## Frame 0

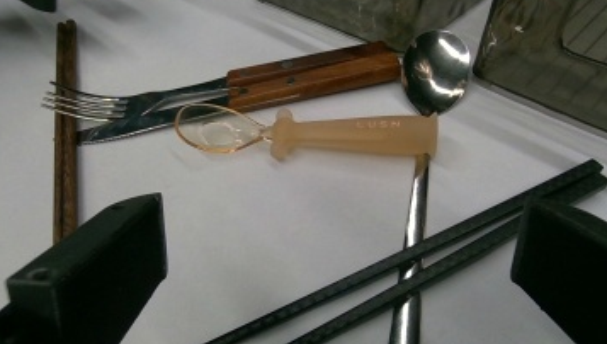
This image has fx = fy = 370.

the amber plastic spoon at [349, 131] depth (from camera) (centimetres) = 17.3
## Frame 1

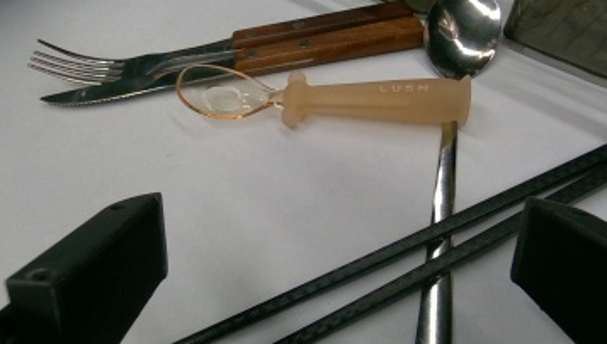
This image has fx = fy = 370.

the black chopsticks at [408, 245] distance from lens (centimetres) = 12.6
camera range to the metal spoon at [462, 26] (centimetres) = 17.4
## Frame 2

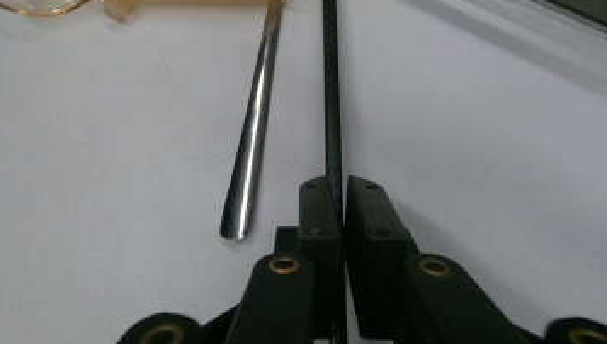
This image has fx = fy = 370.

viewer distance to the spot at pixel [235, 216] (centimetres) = 12.2
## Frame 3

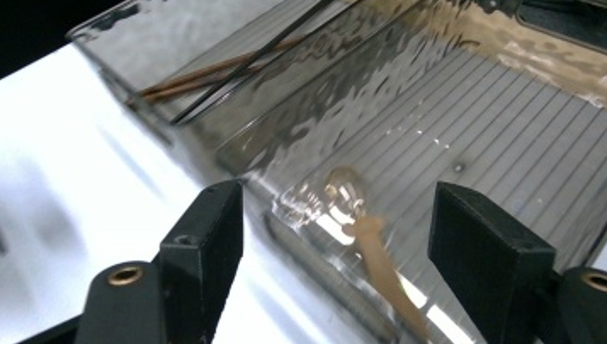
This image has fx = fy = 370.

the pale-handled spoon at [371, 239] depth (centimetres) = 22.8
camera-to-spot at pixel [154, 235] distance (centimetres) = 25.1
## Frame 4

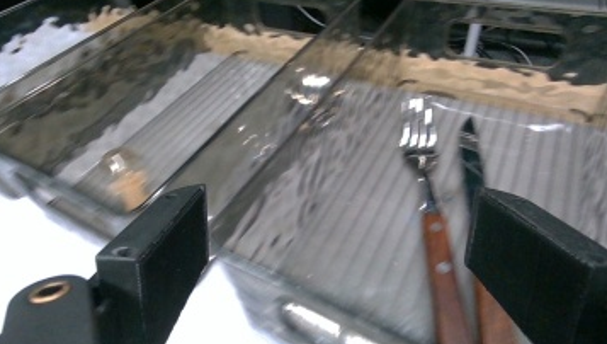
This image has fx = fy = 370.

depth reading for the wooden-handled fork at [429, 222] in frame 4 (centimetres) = 22.9
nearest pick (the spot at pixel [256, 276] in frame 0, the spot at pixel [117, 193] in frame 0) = spot at pixel [256, 276] in frame 0
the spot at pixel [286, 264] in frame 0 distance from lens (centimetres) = 14.7
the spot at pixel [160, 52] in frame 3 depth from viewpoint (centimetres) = 33.3
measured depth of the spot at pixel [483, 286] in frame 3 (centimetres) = 8.0
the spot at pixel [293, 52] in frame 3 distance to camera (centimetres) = 23.0
